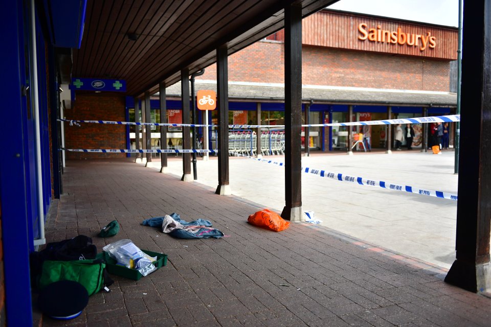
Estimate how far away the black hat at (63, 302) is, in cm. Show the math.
Edges: (37, 299), (88, 299)
True span ≈ 30.4 cm
Span in the image = 88 - 37 = 51 px
Focal length ≈ 390 px
Depth = focal length · true span / span in the image = 390 · 30.4 / 51 = 232.5 cm
